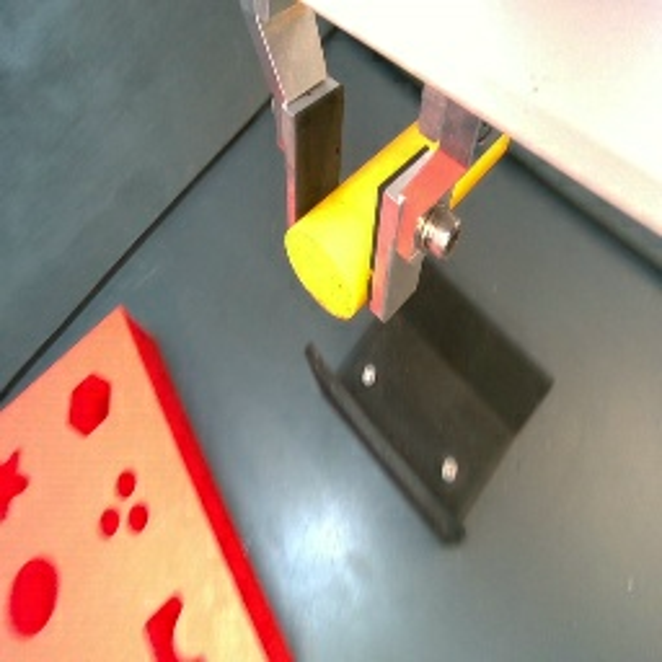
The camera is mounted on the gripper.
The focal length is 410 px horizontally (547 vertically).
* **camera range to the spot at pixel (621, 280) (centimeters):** 30.8
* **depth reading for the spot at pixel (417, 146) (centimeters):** 16.4
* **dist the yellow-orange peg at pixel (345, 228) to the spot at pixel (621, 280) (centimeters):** 27.6
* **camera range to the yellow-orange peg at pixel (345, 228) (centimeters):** 14.4
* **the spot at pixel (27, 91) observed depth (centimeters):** 32.7
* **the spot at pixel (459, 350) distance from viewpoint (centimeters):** 29.4
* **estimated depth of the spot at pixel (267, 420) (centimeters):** 31.9
